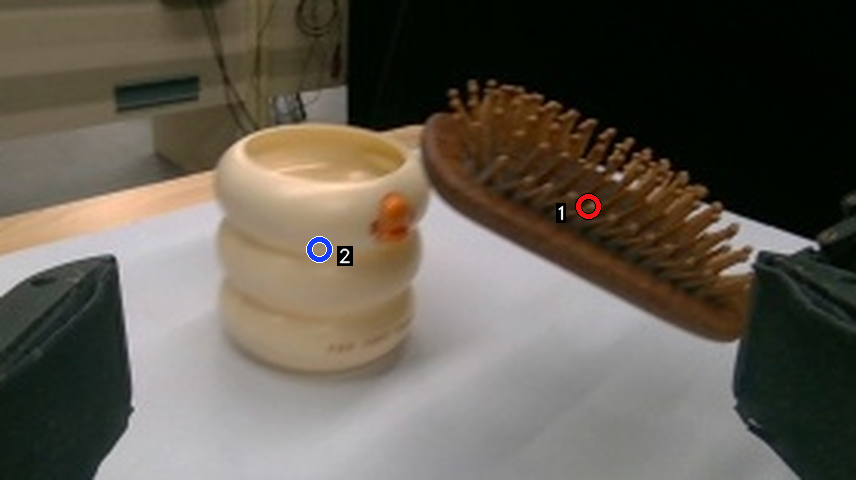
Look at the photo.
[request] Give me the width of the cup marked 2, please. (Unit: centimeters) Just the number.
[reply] 9.5
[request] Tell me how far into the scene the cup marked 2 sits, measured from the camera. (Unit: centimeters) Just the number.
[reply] 28.6
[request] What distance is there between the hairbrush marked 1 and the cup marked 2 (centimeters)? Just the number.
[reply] 11.7
